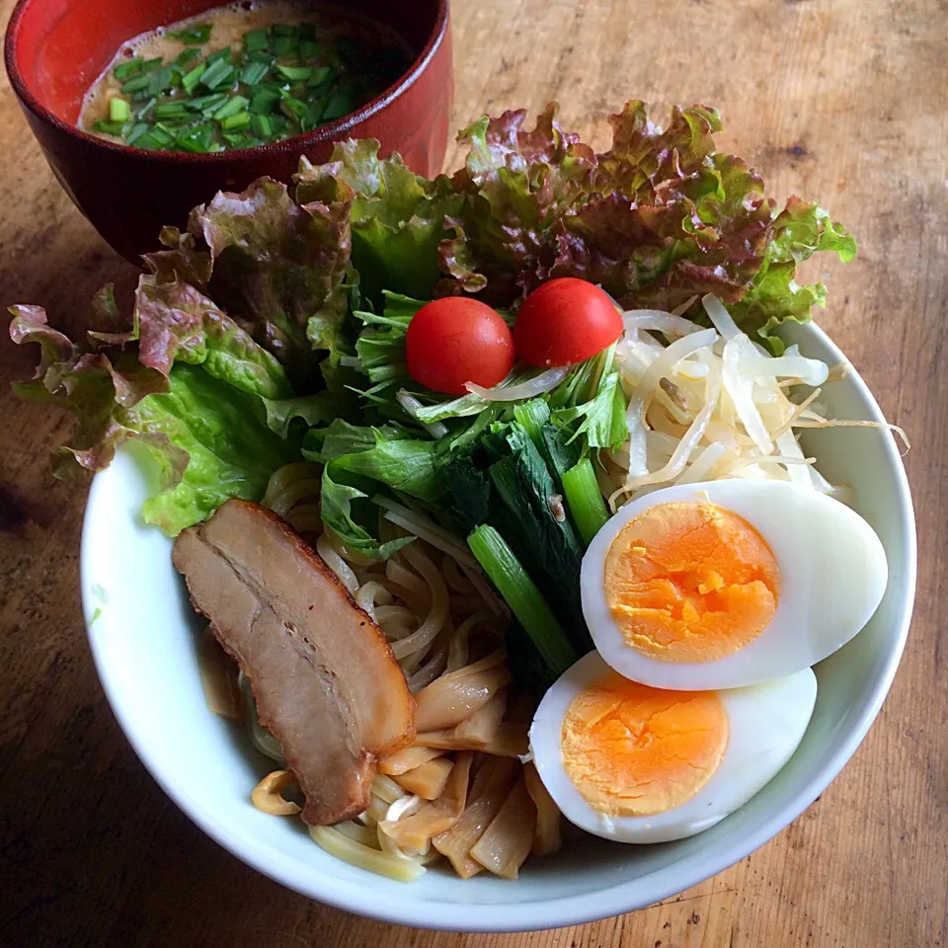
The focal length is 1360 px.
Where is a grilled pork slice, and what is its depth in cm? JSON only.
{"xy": [300, 654], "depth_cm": 28.3}
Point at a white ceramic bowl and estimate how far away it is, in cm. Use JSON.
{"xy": [443, 901], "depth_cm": 25.3}
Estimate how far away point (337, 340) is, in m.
0.307
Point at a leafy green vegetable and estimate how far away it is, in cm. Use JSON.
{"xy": [629, 218], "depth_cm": 30.1}
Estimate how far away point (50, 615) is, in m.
0.318
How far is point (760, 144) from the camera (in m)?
0.394
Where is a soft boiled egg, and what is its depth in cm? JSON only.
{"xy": [729, 583], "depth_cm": 27.2}
